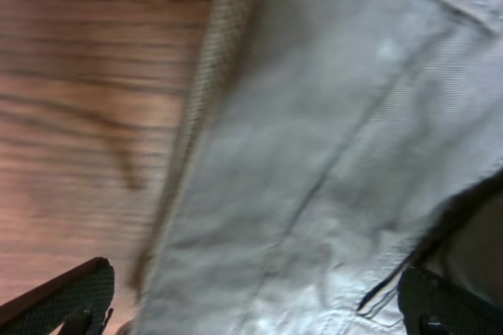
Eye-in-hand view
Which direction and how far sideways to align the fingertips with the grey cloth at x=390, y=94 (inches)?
right 1.6 inches
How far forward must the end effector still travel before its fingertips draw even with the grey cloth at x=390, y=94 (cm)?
around 2.0 centimetres
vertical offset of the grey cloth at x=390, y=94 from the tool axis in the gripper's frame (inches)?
up 2.1 inches
